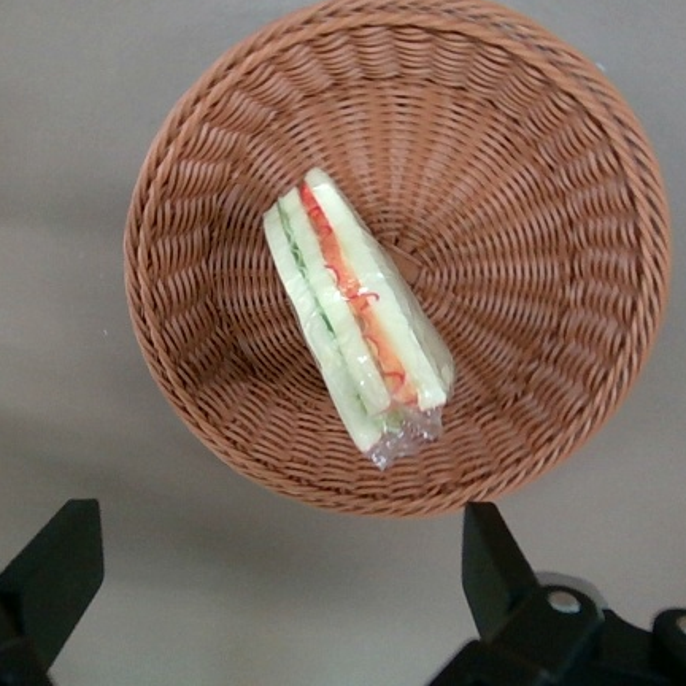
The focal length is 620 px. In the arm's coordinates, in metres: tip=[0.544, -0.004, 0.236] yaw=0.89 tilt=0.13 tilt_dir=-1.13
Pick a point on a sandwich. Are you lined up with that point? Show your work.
Sandwich: at (353, 305)
Spot straight below the gripper: (322, 337)
Gap right in the picture ≈ 0.014 m
Gap up in the picture ≈ 0.016 m
Picture right, in the arm's axes = (cos(yaw), sin(yaw)) = (cos(0.89), sin(0.89)) = (0.629, 0.777)
Picture up, in the arm's axes = (-sin(yaw), cos(yaw)) = (-0.777, 0.629)
Move = gap right * picture right + gap up * picture up = 0.014 * (0.629, 0.777) + 0.016 * (-0.777, 0.629) = (-0.004, 0.021) m
Goal = tip + move = (0.544, -0.004) + (-0.004, 0.021) = (0.540, 0.017) m
Distance to move = sqrt((-0.004)^2 + 0.021^2) = 0.021 m
Lined up (within 0.02 m)? 0.021 >= 0.02, so no
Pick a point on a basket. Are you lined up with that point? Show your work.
Basket: at (550, 210)
Spot straight below the gripper: (322, 337)
Gap right in the picture ≈ 0.128 m
Gap up in the picture ≈ 0.052 m
Picture right, in the arm's axes = (cos(yaw), sin(yaw)) = (cos(0.89), sin(0.89)) = (0.629, 0.777)
Picture up, in the arm's axes = (-sin(yaw), cos(yaw)) = (-0.777, 0.629)
Move = gap right * picture right + gap up * picture up = 0.128 * (0.629, 0.777) + 0.052 * (-0.777, 0.629) = (0.040, 0.132) m
Goal = tip + move = (0.544, -0.004) + (0.040, 0.132) = (0.584, 0.128) m
Distance to move = sqrt(0.040^2 + 0.132^2) = 0.138 m
Lined up (within 0.02 m)? 0.138 >= 0.02, so no
